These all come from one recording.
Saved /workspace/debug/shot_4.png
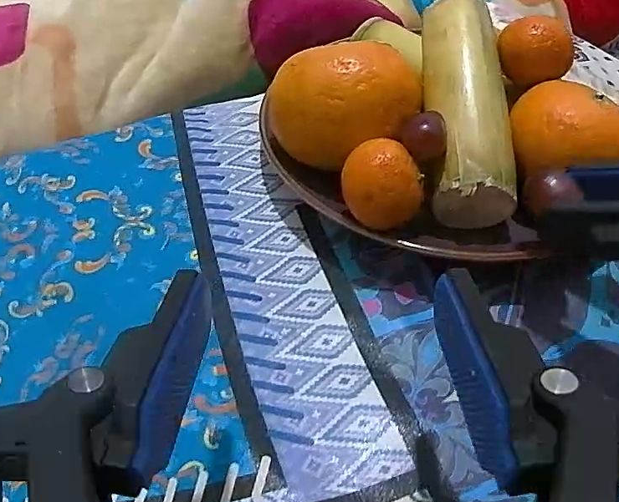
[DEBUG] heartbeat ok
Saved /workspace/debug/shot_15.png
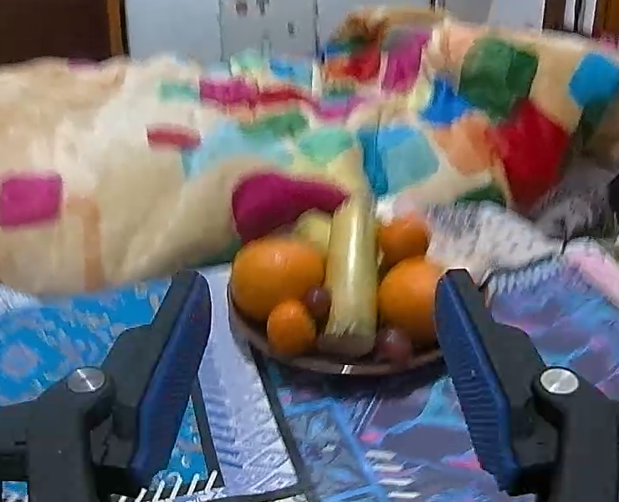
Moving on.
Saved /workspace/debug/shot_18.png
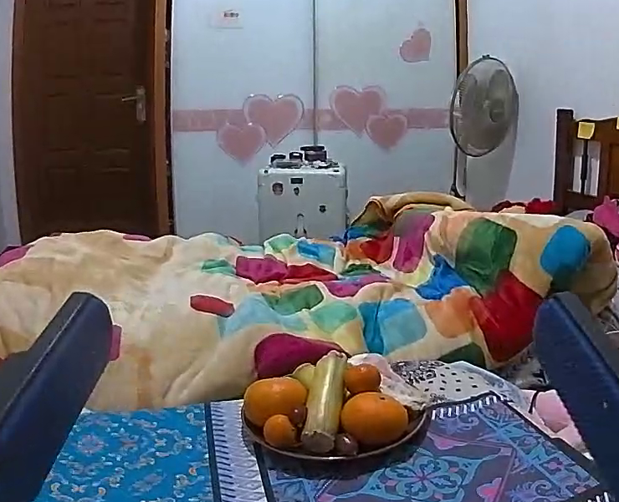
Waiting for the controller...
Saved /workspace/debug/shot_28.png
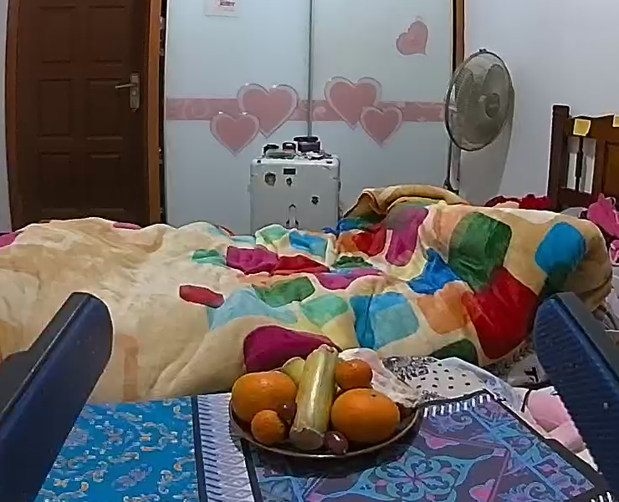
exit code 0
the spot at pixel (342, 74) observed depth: 232.0 cm
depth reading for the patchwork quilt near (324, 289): 96.9 cm
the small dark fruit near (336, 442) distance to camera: 44.1 cm
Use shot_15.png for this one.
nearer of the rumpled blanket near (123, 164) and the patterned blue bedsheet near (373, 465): The patterned blue bedsheet
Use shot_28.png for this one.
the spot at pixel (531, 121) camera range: 199.7 cm
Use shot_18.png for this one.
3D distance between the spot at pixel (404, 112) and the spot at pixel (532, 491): 225.8 cm
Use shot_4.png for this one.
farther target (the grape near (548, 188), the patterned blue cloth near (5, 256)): The patterned blue cloth
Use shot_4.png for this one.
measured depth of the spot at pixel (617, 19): 52.3 cm
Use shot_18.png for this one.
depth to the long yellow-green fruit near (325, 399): 49.6 cm
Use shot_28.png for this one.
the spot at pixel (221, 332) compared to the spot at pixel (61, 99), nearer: The spot at pixel (221, 332)
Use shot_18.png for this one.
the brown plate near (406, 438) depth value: 47.1 cm
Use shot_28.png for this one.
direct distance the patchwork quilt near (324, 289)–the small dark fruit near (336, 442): 53.7 cm
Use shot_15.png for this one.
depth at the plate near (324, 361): 32.6 cm
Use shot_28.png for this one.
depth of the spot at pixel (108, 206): 278.3 cm
